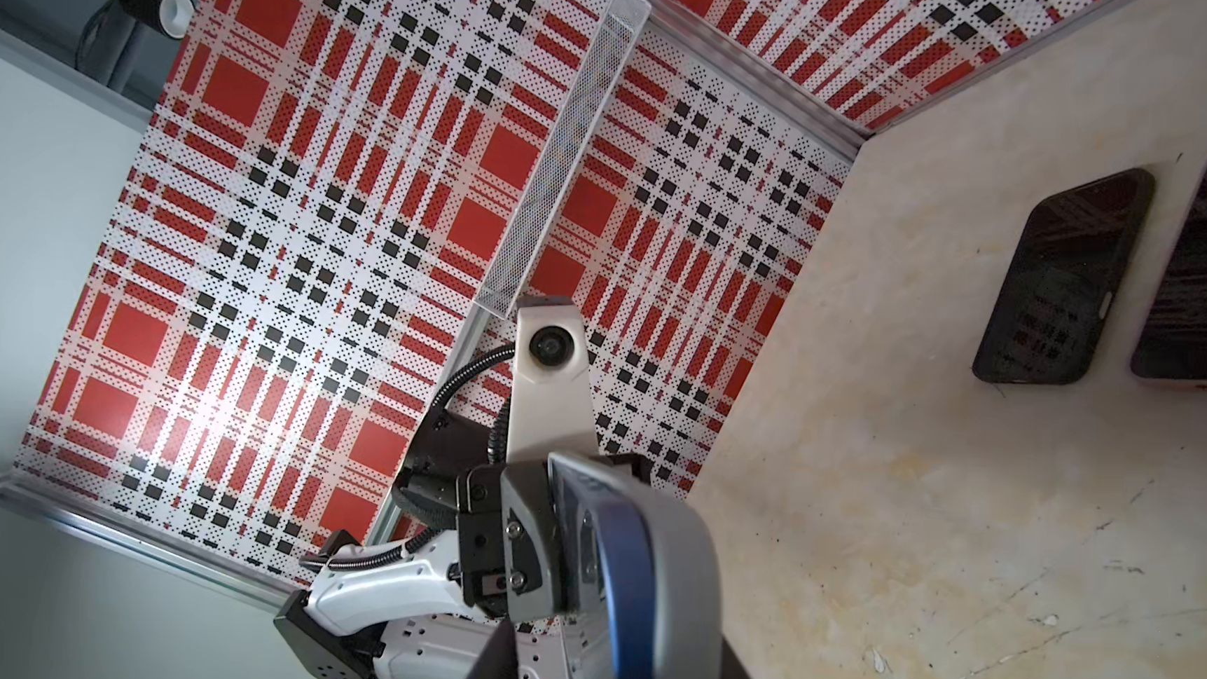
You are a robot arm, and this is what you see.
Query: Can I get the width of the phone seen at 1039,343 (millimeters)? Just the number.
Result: 75
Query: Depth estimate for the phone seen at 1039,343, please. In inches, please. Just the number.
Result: 13.2
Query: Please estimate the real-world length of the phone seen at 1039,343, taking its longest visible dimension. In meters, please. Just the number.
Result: 0.151
